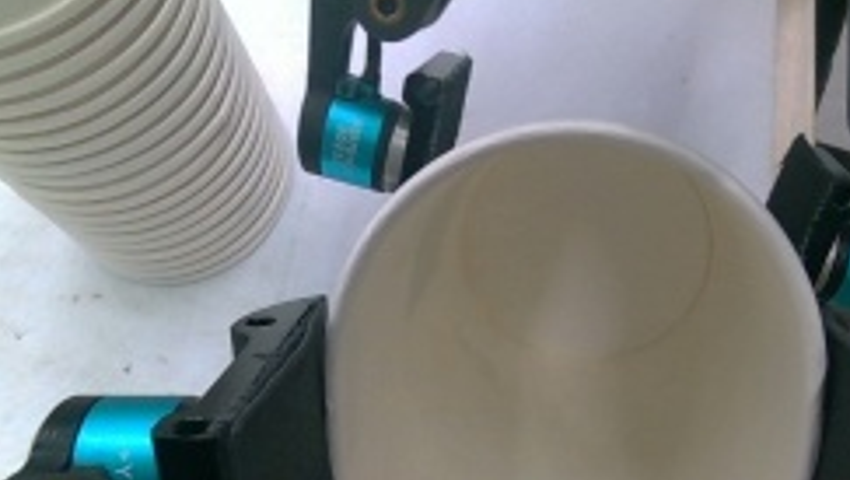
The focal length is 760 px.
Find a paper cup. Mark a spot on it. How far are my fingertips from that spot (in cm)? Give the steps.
Where the fingertips would meet: at (554, 393), depth: about 11.4 cm
Paper cup: at (578, 341), depth: about 13.5 cm
Ahead = object depth - fingertip depth = 13.5 - 11.4 = 2.1 cm
Right of the fingertips: about 0.6 cm
Down from the fingertips: about -0.8 cm
Straight-line distance = sqrt(ahead^2 + right^2 + down^2) = sqrt(2.1^2 + 0.6^2 + (-0.8)^2) = 2.3 cm
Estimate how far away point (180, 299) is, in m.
0.230
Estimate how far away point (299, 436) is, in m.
0.087
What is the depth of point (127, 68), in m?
0.160
